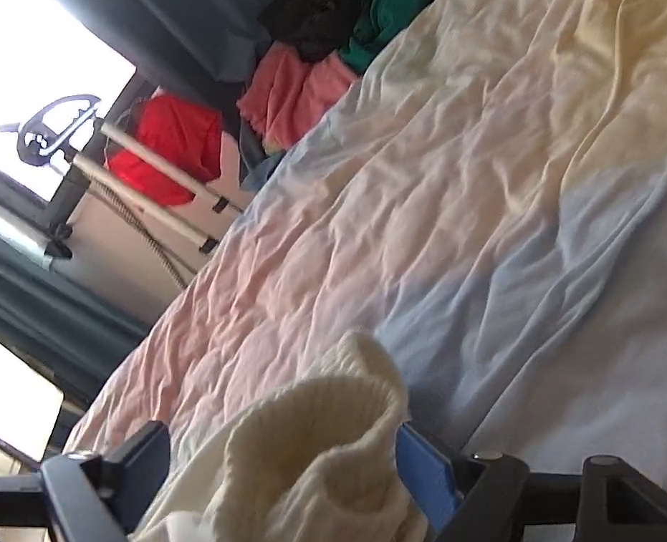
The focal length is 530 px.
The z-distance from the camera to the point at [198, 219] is 1301mm.
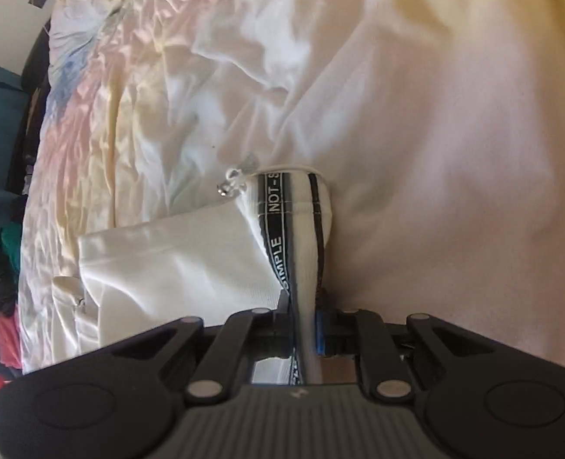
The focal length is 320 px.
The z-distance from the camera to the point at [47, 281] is 431mm.
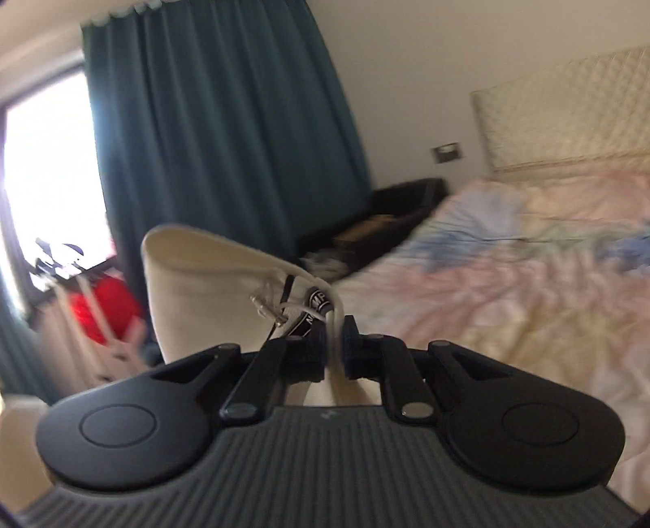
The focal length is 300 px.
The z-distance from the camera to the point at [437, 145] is 1394mm.
